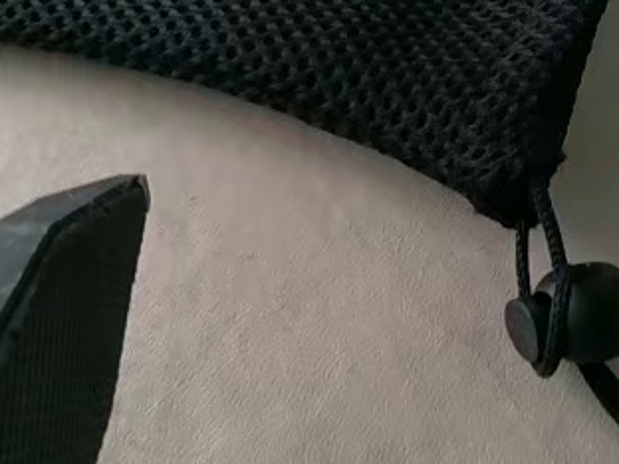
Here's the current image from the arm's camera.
toggle (x, y):
(582, 318)
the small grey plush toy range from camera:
no small grey plush toy in view
